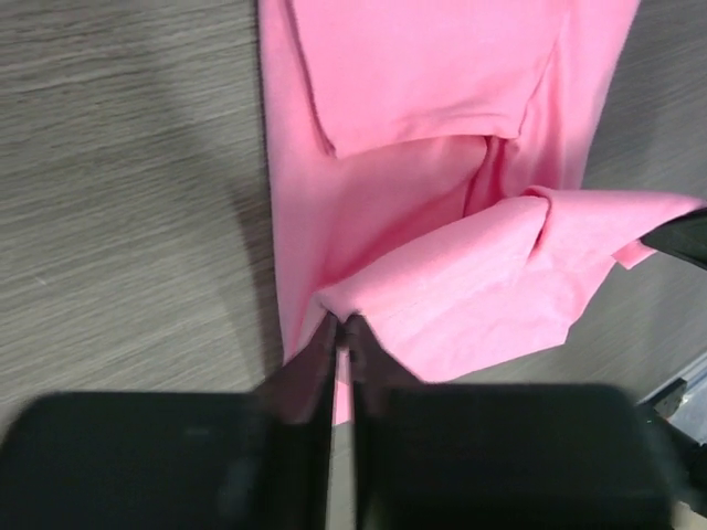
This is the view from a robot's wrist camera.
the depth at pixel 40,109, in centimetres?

Somewhere near 14.6 cm.

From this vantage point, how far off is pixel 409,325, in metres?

Somewhere near 0.236 m.

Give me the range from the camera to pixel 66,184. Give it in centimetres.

I'd say 15.9 cm.

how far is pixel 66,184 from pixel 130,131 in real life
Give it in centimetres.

I'd say 3.0 cm.

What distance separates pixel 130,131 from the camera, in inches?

The camera is 6.4 in from pixel 130,131.

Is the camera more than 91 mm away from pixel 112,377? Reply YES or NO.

YES.

